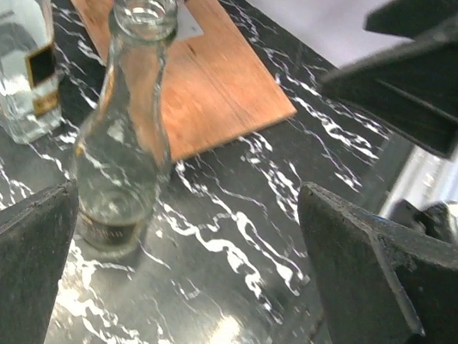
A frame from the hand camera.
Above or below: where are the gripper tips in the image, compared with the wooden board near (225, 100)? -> In the image, the gripper tips are below the wooden board near (225, 100).
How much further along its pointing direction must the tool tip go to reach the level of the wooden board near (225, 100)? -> 29.7cm from the fingertips.
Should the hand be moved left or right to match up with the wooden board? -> That's right.
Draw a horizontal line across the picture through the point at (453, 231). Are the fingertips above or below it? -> In the picture, the fingertips are above the point at (453, 231).
